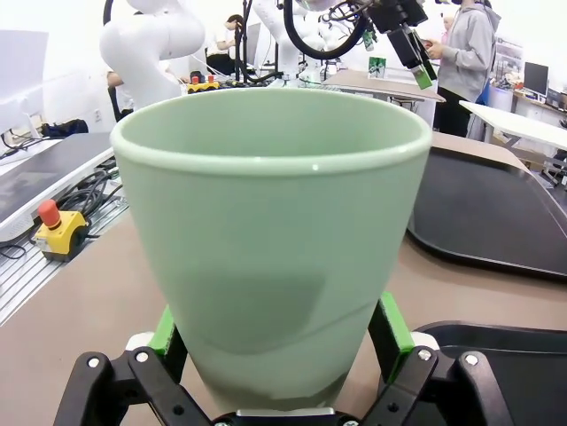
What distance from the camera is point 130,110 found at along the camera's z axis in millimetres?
2150

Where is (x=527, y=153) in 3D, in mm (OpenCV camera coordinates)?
(2165, -594, 2231)

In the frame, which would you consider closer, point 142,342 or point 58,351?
point 142,342

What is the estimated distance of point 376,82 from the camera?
1790 mm

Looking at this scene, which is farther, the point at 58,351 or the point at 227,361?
the point at 58,351

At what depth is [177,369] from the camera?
0.334 feet

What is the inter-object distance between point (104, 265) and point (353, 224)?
0.918 feet

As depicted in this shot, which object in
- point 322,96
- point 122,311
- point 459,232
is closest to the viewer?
point 322,96

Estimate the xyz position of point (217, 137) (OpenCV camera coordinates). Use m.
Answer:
(-0.025, -0.031, 0.116)

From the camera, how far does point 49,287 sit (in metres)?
0.23

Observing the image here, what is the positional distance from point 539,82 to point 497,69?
3.729 ft

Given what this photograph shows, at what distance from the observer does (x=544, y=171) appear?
232.9cm

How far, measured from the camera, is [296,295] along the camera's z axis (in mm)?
68

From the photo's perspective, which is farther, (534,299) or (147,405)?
(534,299)

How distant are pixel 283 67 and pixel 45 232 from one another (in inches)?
57.18

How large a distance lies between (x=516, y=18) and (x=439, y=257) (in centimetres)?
497.3

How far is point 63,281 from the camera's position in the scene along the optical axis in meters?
0.24

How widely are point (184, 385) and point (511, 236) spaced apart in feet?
1.20

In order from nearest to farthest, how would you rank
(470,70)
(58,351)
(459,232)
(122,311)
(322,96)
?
(322,96) → (58,351) → (122,311) → (459,232) → (470,70)

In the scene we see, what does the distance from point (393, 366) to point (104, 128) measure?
3.38m

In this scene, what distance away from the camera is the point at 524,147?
2228 mm

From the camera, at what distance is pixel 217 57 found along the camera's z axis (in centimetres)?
385.9

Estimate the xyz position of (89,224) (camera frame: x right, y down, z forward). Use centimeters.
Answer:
(-40.1, 0.7, 57.4)
